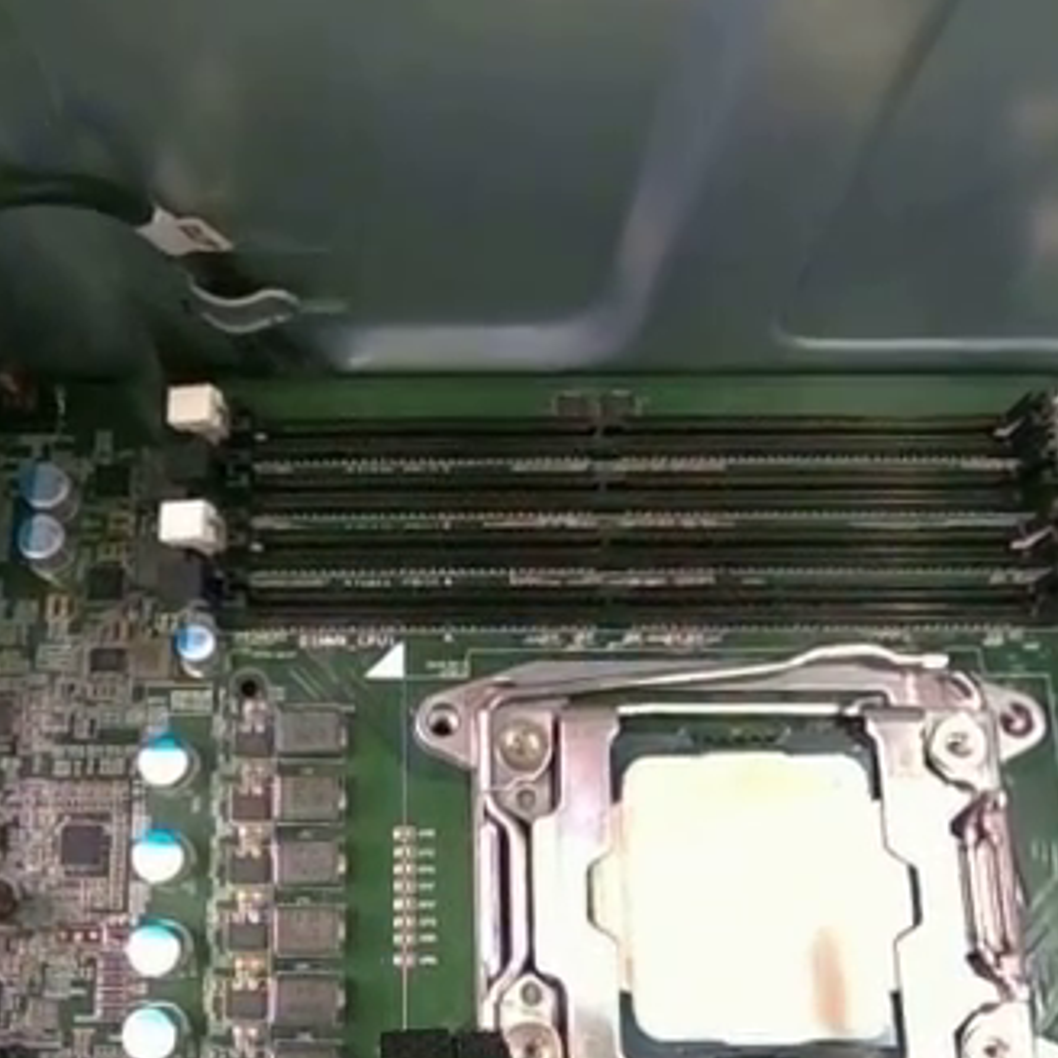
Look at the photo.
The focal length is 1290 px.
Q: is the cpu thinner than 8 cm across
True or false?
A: True
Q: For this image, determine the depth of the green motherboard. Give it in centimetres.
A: 21.6 cm
